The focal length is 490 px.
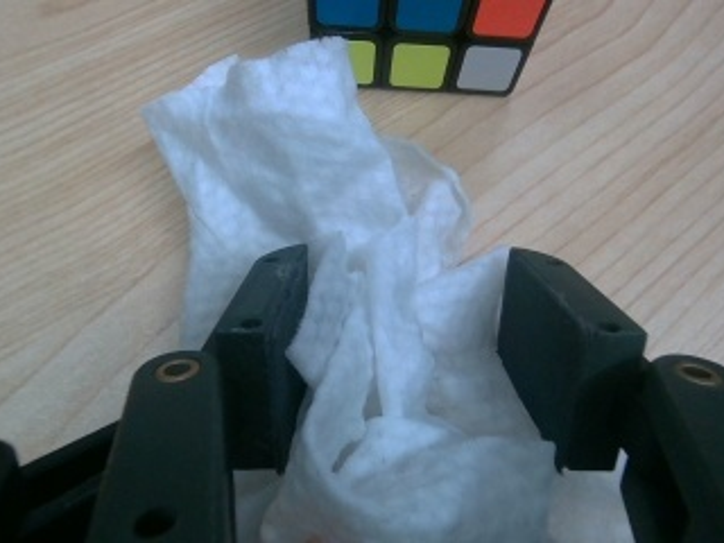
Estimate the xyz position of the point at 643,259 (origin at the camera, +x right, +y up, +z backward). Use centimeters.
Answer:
(6.9, 0.3, -12.0)

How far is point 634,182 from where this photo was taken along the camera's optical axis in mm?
129

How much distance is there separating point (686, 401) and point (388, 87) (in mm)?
106

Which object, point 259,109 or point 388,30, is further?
point 388,30

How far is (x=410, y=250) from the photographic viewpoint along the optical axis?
0.092 metres

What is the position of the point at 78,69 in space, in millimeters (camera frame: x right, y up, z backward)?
(-80, 57, -137)

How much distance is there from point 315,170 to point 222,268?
27mm

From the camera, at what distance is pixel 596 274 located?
0.118 meters

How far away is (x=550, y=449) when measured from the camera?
0.078 m

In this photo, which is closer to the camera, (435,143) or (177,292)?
(177,292)

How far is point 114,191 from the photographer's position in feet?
0.400

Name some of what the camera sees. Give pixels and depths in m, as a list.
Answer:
- cube [426, 37]: 0.119 m
- crumpled wipe [335, 227]: 0.097 m

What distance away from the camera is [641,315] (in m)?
0.115

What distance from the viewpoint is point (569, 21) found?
151 millimetres

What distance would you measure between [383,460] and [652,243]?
0.090 meters

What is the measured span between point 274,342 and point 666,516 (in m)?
0.056

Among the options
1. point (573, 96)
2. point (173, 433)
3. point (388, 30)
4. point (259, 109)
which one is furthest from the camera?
point (573, 96)

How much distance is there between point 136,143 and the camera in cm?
12.8
